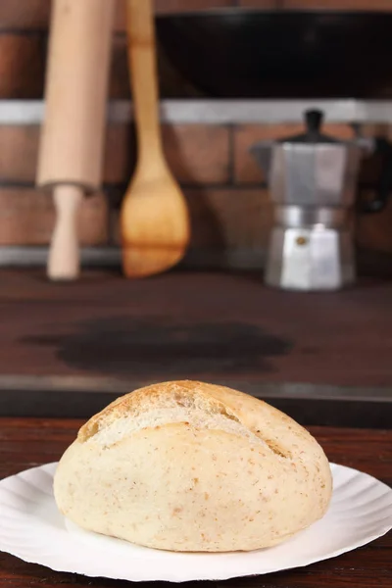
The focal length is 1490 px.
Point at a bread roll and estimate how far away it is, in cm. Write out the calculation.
Location: (193, 471)
Edges: (58, 467), (330, 475)
Size in the image = √((330 − 58)² + (475 − 467)²) = 272 px
Real size ≈ 12.0 cm
Depth = focal length × real size ÷ size in the image = 1490 × 12.0 ÷ 272 = 65.7 cm
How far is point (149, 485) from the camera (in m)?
0.652
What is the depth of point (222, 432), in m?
0.657
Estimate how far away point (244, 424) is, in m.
0.664
